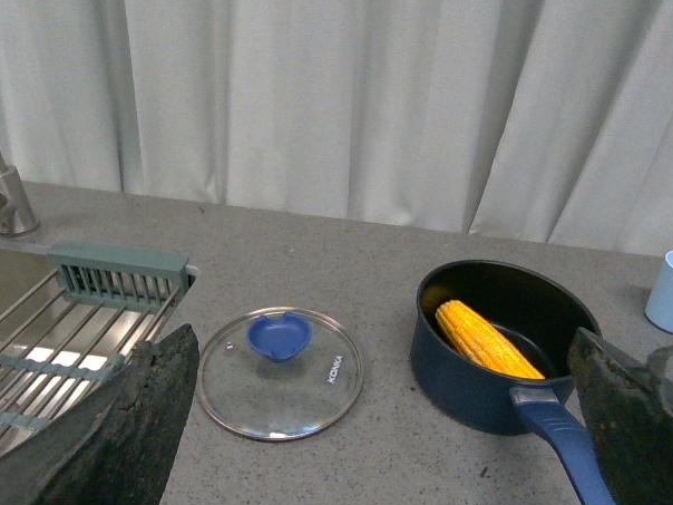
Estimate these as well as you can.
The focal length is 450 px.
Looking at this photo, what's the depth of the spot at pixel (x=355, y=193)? 71.8 centimetres.
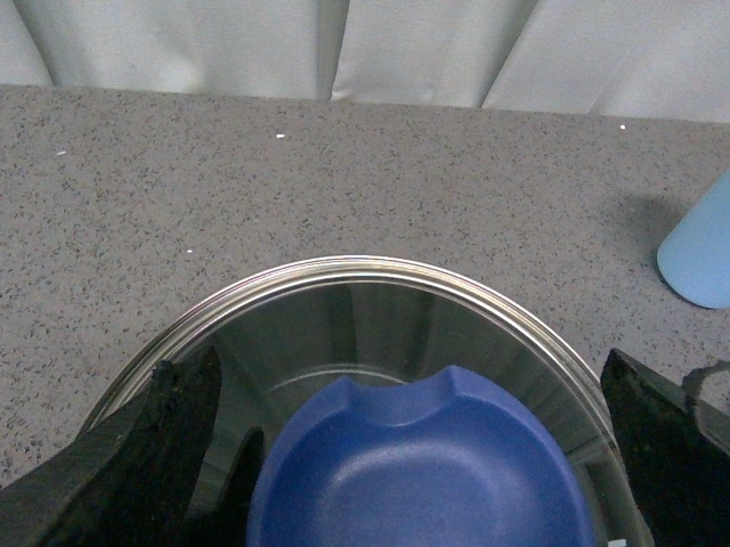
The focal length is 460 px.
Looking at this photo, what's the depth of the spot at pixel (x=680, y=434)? 7.8 centimetres.
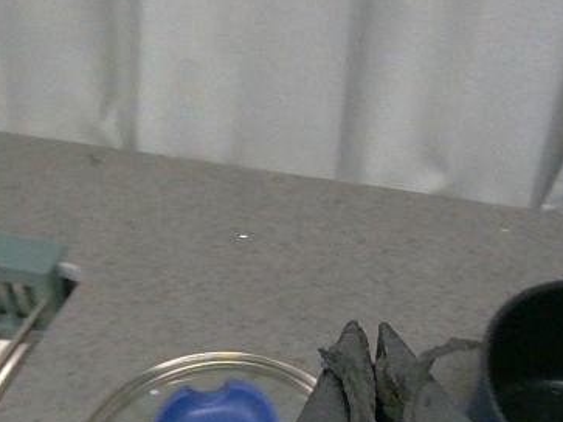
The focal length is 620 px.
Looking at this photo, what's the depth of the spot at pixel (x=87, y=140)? 64.1 centimetres.
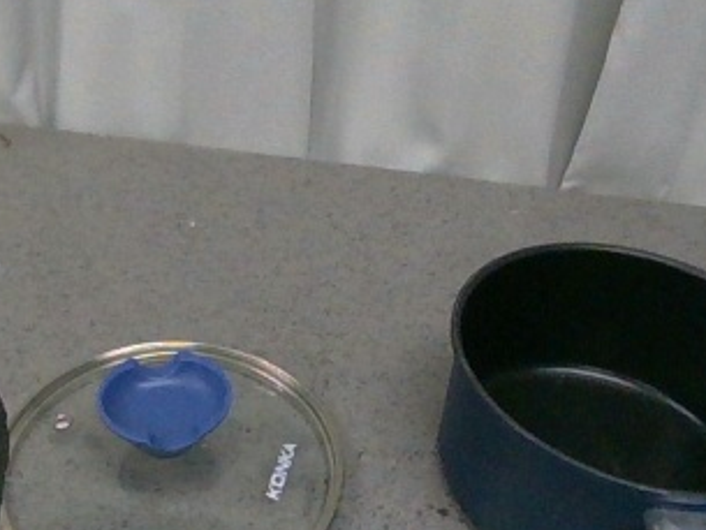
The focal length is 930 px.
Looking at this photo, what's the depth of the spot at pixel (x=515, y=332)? 51.0 centimetres.
